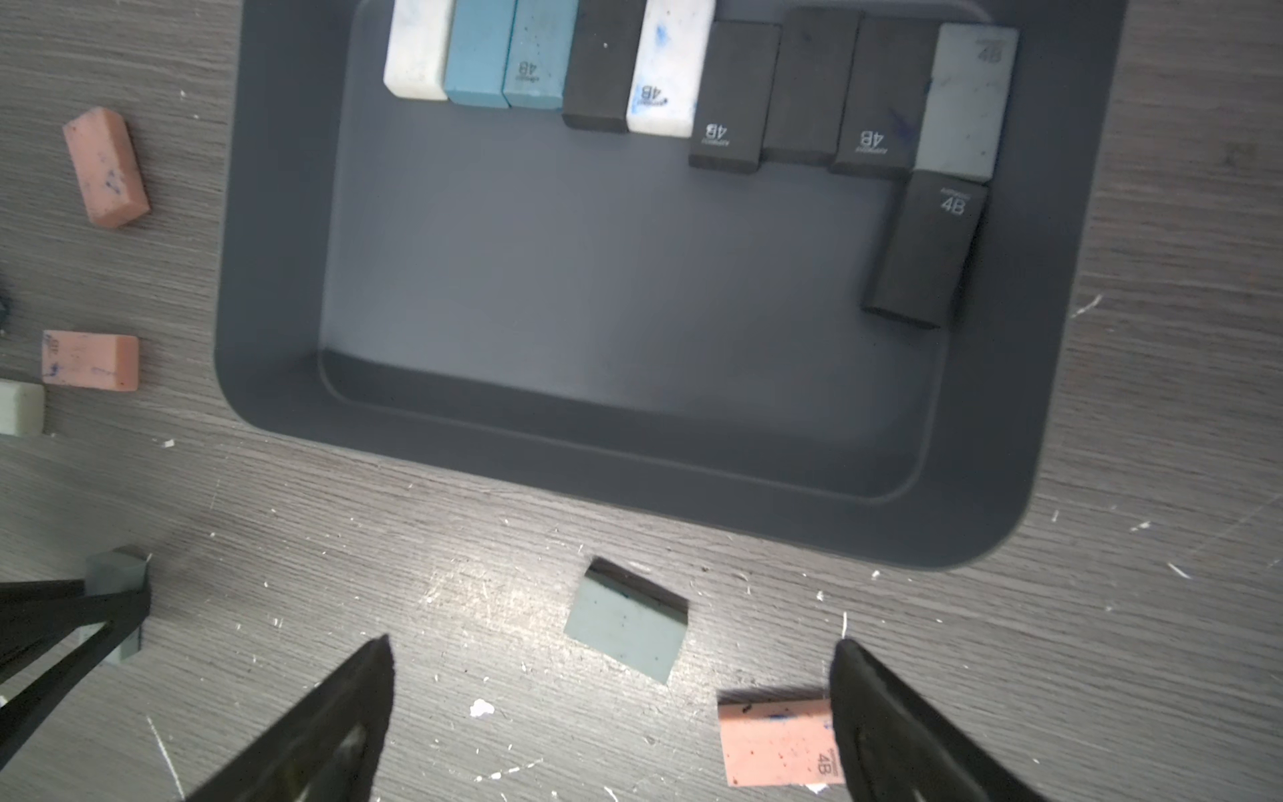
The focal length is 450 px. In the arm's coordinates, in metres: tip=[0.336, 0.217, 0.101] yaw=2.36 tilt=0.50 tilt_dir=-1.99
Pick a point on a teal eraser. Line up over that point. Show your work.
Teal eraser: pixel (478, 29)
Going straight down, the gripper lands at: (666, 539)
Error right in the image ≈ -0.069 m
Error up in the image ≈ 0.184 m
Image right, in the arm's axes = (cos(yaw), sin(yaw)) = (cos(2.36), sin(2.36)) = (-0.710, 0.704)
Image up, in the arm's axes = (-sin(yaw), cos(yaw)) = (-0.704, -0.710)
Move = error right × image right + error up × image up = -0.069 × (-0.710, 0.704) + 0.184 × (-0.704, -0.710) = (-0.081, -0.179) m
Target = tip + move = (0.336, 0.217) + (-0.081, -0.179) = (0.255, 0.038) m
Length of the move = √((-0.081)² + (-0.179)²) = 0.196 m
Lined up before moving (within 0.02 m)? 0.196 ≥ 0.02, so no
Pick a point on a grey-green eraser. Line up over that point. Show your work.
Grey-green eraser: pixel (621, 622)
Going straight down, the gripper lands at: (666, 539)
Error right in the image ≈ -0.016 m
Error up in the image ≈ -0.029 m
Image right, in the arm's axes = (cos(yaw), sin(yaw)) = (cos(2.36), sin(2.36)) = (-0.710, 0.704)
Image up, in the arm's axes = (-sin(yaw), cos(yaw)) = (-0.704, -0.710)
Move = error right × image right + error up × image up = -0.016 × (-0.710, 0.704) + (-0.029) × (-0.704, -0.710) = (0.032, 0.009) m
Target = tip + move = (0.336, 0.217) + (0.032, 0.009) = (0.368, 0.226) m
Length of the move = √(0.032² + 0.009²) = 0.033 m
Lined up before moving (within 0.02 m)? 0.033 ≥ 0.02, so no
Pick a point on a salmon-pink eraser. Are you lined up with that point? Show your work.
Salmon-pink eraser: pixel (777, 736)
Going straight down, the gripper lands at: (666, 539)
Error right in the image ≈ 0.043 m
Error up in the image ≈ -0.065 m
Image right, in the arm's axes = (cos(yaw), sin(yaw)) = (cos(2.36), sin(2.36)) = (-0.710, 0.704)
Image up, in the arm's axes = (-sin(yaw), cos(yaw)) = (-0.704, -0.710)
Move = error right × image right + error up × image up = 0.043 × (-0.710, 0.704) + (-0.065) × (-0.704, -0.710) = (0.015, 0.076) m
Target = tip + move = (0.336, 0.217) + (0.015, 0.076) = (0.351, 0.293) m
Length of the move = √(0.015² + 0.076²) = 0.077 m
Lined up (within 0.02 m)? 0.077 ≥ 0.02, so no
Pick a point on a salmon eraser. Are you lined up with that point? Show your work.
Salmon eraser: pixel (100, 146)
Going straight down, the gripper lands at: (666, 539)
Error right in the image ≈ -0.261 m
Error up in the image ≈ 0.162 m
Image right, in the arm's axes = (cos(yaw), sin(yaw)) = (cos(2.36), sin(2.36)) = (-0.710, 0.704)
Image up, in the arm's axes = (-sin(yaw), cos(yaw)) = (-0.704, -0.710)
Move = error right × image right + error up × image up = -0.261 × (-0.710, 0.704) + 0.162 × (-0.704, -0.710) = (0.071, -0.299) m
Target = tip + move = (0.336, 0.217) + (0.071, -0.299) = (0.407, -0.082) m
Length of the move = √(0.071² + (-0.299)²) = 0.307 m
Lined up (within 0.02 m)? 0.307 ≥ 0.02, so no
